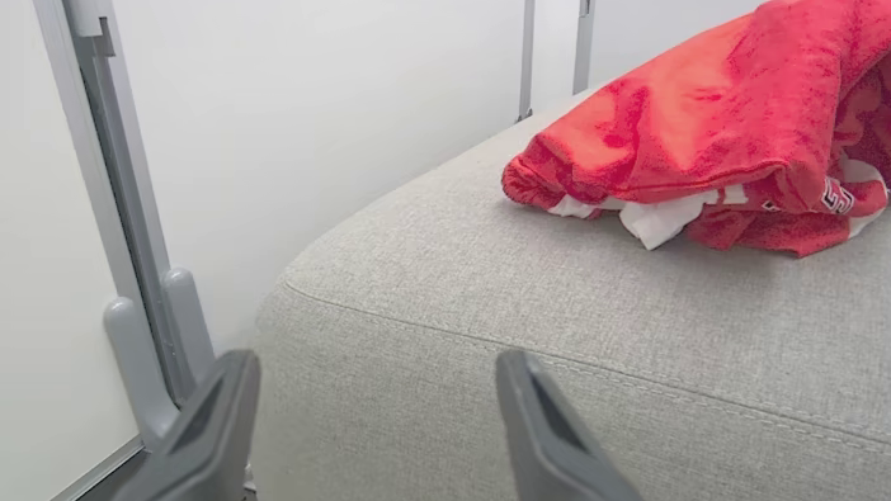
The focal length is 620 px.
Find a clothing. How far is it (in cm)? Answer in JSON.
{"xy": [725, 103], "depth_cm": 32.6}
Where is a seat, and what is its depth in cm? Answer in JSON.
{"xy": [725, 419], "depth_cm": 28.3}
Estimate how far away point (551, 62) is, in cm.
144.8
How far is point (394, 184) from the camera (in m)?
1.064
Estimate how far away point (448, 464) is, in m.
0.358
